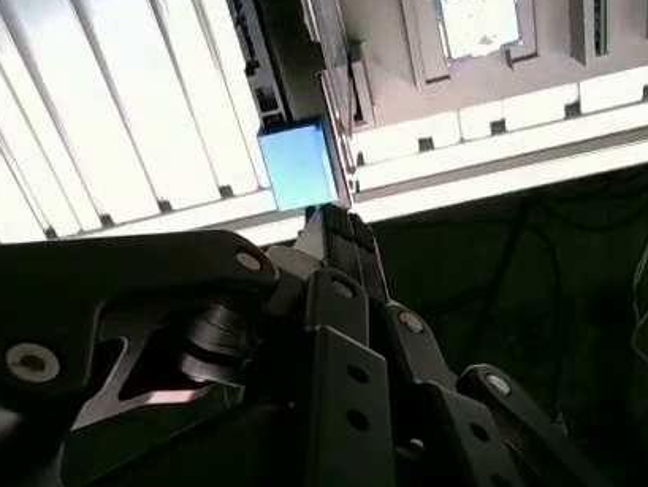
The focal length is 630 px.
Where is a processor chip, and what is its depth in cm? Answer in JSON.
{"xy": [477, 11], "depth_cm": 29.5}
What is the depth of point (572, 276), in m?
1.339
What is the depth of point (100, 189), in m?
0.381
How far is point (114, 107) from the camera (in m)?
0.352
